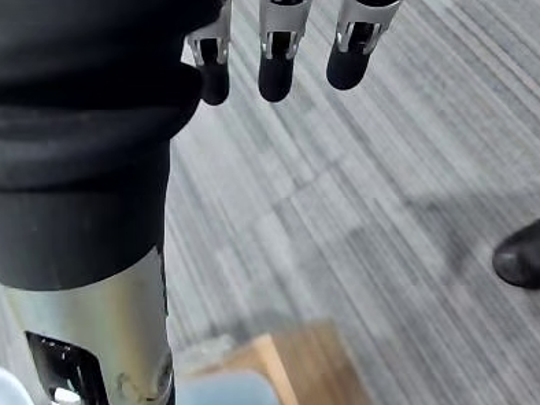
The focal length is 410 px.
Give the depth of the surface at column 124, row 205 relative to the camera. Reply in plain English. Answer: Its depth is about 6 centimeters.
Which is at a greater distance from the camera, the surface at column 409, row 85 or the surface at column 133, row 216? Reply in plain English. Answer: the surface at column 409, row 85
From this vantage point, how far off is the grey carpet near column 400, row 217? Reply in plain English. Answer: About 62 centimeters from the camera.
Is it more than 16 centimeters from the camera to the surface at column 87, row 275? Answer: no
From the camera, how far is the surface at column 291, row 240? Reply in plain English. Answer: It's about 68 centimeters away.
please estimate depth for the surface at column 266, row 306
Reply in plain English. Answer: Around 69 centimeters.
